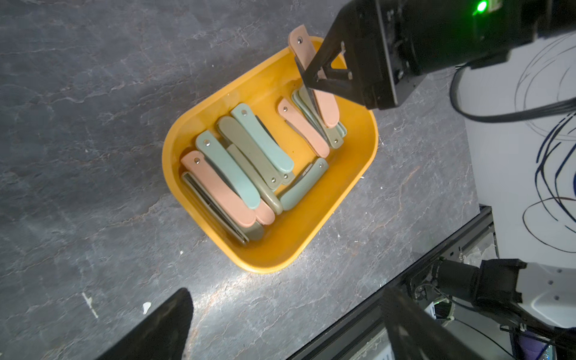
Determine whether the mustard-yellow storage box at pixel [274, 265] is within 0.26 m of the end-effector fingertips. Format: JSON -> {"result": true}
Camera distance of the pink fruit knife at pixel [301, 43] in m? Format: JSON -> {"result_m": 0.20}
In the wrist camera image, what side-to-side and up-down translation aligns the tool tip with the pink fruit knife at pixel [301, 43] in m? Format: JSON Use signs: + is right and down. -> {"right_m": 0.02, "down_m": -0.11}
